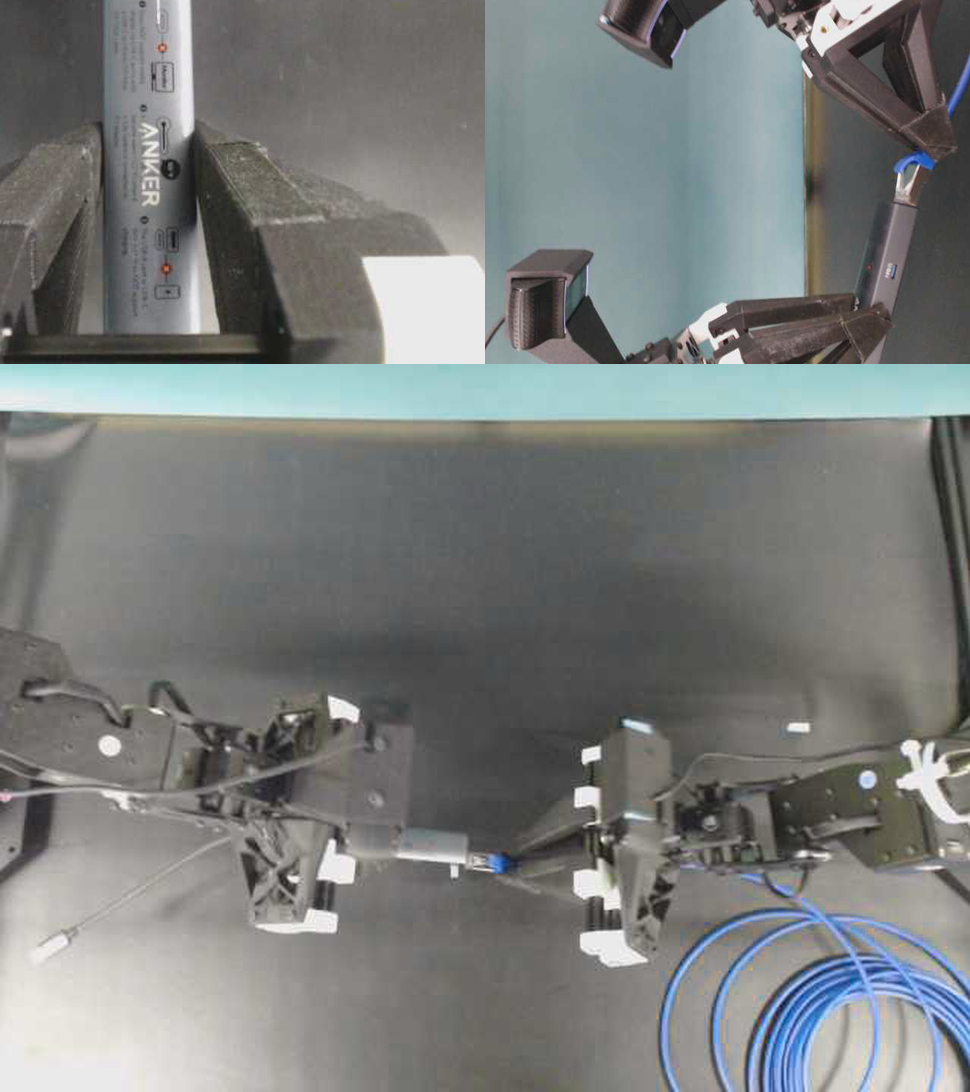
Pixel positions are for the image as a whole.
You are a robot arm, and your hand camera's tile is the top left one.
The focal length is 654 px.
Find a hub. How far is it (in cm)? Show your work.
Location: (147, 76)
Edge pixels: (103, 121), (193, 120)
Span in pixels = sqrt((193 - 103)^2 + (121 - 120)^2) = 90 px
Physical span: about 2.2 cm
Distance from the camera = focal length * physical span / span in pixels = 654 * 2.2 / 90 = 16.0 cm
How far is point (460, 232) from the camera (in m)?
0.234
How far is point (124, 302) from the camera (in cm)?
15.3
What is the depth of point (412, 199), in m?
0.236
